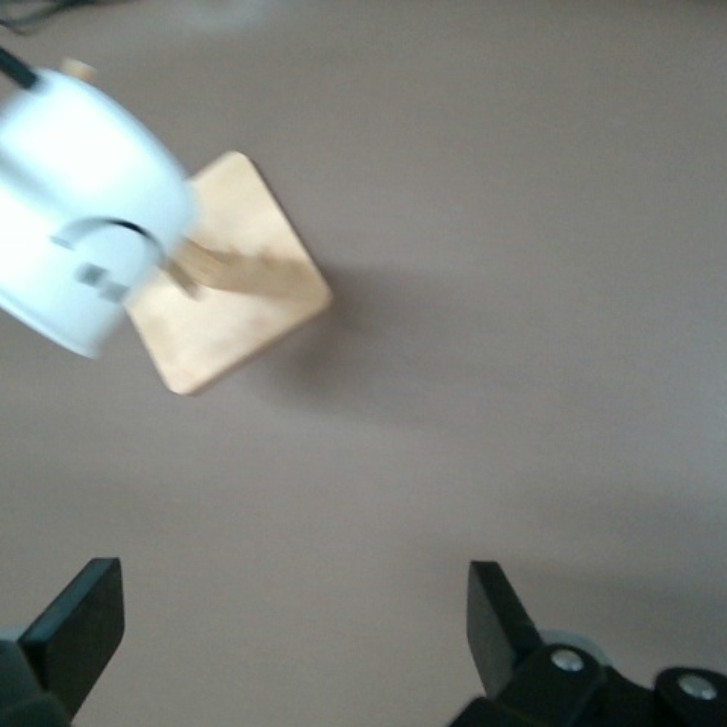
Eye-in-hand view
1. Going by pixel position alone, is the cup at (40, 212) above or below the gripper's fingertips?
Above.
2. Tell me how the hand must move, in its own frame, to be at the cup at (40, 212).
Left 10.1 centimeters, up 11.7 centimeters, forward 6.9 centimeters.
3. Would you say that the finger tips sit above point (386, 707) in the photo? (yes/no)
Yes.
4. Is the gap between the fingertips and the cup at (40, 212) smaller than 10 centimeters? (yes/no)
No.
